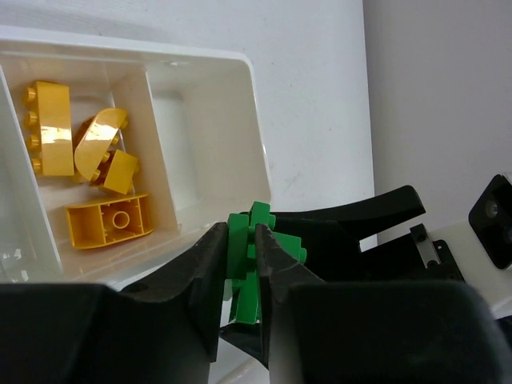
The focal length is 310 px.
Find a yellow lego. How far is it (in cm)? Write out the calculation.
Position in the image: (46, 120)
Edges: (45, 83), (50, 175)
Size in pixels = sqrt((50 - 45)^2 + (175 - 83)^2) = 92 px
Actual size ≈ 6.2 cm
Depth = focal length * actual size / size in pixels = 310 * 6.2 / 92 = 20.9 cm
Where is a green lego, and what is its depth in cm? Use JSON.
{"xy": [242, 270], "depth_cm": 14.3}
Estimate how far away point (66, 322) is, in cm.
3.1
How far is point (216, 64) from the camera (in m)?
0.258
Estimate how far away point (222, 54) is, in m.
0.249
